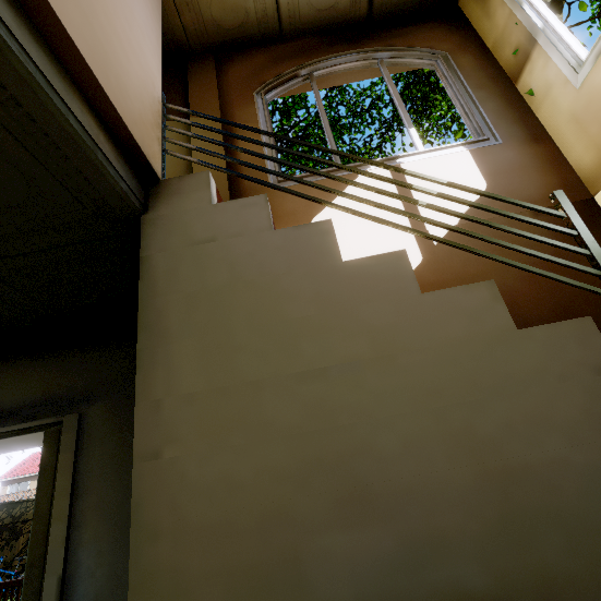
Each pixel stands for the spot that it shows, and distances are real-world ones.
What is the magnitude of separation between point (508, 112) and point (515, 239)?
1.35 meters

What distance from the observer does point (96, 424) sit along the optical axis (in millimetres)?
2295

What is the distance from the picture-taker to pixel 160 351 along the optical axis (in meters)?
1.39

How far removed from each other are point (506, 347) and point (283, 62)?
372cm

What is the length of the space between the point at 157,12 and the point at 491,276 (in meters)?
2.94

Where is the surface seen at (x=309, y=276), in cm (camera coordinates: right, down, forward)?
(4, -10, 147)

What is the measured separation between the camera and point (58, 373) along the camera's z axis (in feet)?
8.07

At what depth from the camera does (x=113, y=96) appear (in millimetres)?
1392

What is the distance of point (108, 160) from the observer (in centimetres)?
143

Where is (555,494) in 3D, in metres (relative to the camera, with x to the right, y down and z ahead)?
(0.78, 0.59, 1.10)

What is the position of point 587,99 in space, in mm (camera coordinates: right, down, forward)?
(2084, -1463, 2527)

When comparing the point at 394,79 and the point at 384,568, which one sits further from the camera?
the point at 394,79

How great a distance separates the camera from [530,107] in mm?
3076

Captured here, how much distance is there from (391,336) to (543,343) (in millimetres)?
537

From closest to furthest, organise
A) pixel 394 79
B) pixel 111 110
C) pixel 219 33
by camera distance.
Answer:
pixel 111 110, pixel 219 33, pixel 394 79

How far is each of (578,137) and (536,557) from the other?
2949 millimetres

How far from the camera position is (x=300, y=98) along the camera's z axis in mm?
11179

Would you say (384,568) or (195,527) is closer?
(384,568)

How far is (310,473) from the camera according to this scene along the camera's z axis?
3.85 feet

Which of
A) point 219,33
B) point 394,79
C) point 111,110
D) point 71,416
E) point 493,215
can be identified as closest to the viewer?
point 111,110

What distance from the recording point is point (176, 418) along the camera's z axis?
128cm

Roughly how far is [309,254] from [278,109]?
478 inches

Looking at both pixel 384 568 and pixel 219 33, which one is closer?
pixel 384 568
